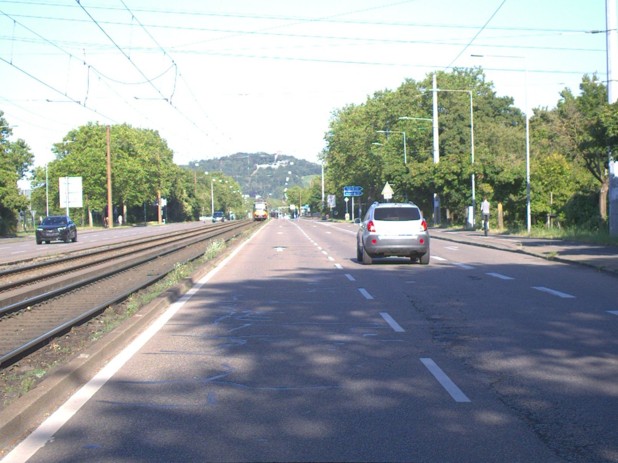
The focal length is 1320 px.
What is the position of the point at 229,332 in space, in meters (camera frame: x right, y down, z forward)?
(-1.02, 1.28, 16.91)

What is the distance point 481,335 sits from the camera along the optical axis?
16.3m

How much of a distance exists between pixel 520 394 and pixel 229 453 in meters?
3.58

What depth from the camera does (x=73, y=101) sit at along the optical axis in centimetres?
4708

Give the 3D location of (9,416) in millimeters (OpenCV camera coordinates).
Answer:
(-2229, 1371, 9838)

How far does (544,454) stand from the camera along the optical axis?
336 inches

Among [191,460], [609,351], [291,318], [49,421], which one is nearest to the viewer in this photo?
[191,460]

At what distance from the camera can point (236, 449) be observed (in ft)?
28.4

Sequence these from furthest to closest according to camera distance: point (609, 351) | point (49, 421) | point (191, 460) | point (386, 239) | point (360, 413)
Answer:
point (386, 239)
point (609, 351)
point (360, 413)
point (49, 421)
point (191, 460)

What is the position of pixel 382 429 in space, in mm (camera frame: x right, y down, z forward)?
(532, 1424, 9573)

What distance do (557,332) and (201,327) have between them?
464 centimetres

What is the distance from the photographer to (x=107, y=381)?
12.0m

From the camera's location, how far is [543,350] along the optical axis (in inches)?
572

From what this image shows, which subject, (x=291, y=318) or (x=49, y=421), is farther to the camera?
(x=291, y=318)

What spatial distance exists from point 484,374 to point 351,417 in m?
2.85

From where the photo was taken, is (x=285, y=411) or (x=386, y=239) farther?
(x=386, y=239)

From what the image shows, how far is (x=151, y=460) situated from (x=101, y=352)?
613 cm

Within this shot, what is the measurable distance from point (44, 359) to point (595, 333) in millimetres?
6663

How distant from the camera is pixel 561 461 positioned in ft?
27.1

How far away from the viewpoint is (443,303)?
70.7ft

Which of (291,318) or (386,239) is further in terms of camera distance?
(386,239)

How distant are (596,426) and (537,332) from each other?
707 cm

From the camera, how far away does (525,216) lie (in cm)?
7700
